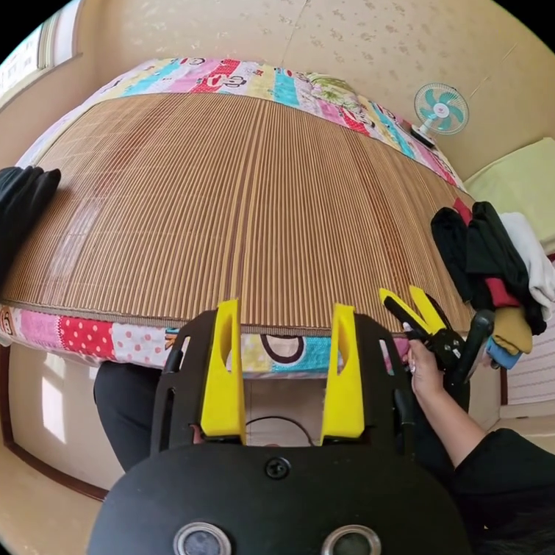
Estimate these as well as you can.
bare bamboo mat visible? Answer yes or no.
yes

